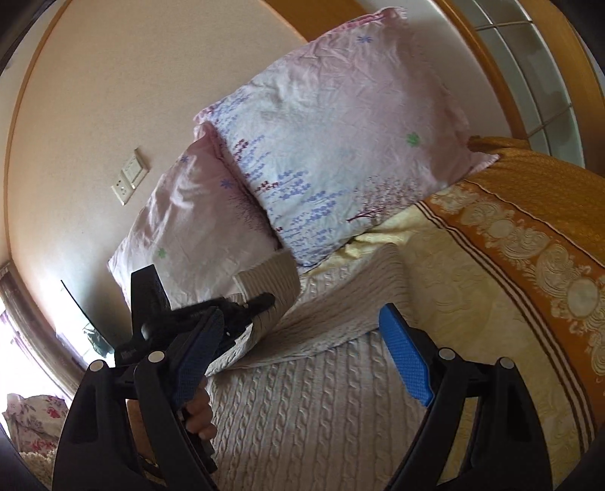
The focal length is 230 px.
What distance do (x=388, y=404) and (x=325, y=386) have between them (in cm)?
7.0

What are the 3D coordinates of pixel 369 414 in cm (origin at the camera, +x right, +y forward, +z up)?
(5.4, 14.5, -13.0)

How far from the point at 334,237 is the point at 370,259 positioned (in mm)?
116

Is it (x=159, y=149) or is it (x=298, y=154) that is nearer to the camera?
(x=298, y=154)

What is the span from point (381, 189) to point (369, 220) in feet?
0.199

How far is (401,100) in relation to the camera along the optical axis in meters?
0.277

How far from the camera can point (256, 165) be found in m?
0.395

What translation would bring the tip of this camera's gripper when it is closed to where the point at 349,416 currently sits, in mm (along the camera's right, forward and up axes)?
(39, 22, -100)

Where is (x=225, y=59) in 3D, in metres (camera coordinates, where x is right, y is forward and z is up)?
(-0.169, 0.375, 0.421)

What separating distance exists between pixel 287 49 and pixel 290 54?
104 millimetres

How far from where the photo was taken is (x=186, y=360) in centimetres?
7.1

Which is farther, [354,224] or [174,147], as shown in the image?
[174,147]

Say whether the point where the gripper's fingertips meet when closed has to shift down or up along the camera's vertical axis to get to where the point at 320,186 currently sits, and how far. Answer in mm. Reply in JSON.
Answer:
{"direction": "up", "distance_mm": 137}

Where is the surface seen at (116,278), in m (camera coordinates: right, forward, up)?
(-0.567, 0.552, -0.093)

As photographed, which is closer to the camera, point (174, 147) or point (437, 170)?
point (437, 170)

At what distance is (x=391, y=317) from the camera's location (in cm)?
9.9

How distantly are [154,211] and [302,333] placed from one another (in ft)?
1.364

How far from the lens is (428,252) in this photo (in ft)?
0.890

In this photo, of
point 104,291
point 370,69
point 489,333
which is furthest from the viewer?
point 104,291

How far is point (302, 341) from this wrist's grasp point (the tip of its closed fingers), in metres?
0.156

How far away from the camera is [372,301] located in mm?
250

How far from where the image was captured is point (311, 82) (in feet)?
1.004

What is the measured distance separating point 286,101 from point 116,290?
3.016 ft

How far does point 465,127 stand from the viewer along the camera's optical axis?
12.14 inches

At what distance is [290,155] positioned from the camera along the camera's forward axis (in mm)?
360

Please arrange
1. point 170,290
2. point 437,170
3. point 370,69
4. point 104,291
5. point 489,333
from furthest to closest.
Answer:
1. point 104,291
2. point 170,290
3. point 437,170
4. point 370,69
5. point 489,333

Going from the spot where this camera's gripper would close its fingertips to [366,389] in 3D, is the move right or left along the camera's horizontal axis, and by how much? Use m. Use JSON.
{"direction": "right", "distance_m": 0.054}
